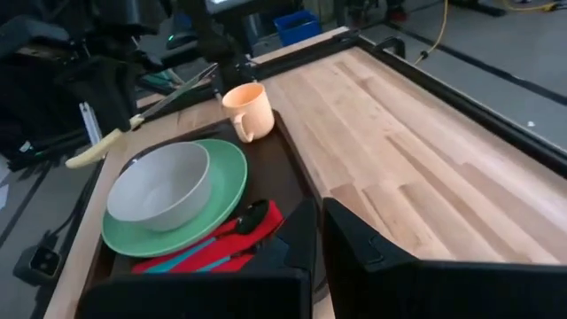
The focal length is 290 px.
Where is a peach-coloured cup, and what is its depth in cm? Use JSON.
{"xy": [244, 118], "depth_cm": 54.0}
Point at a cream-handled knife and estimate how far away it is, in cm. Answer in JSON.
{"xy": [93, 154], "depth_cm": 32.1}
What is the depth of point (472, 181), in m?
0.39
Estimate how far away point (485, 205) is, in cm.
36.2
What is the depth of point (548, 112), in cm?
164.4
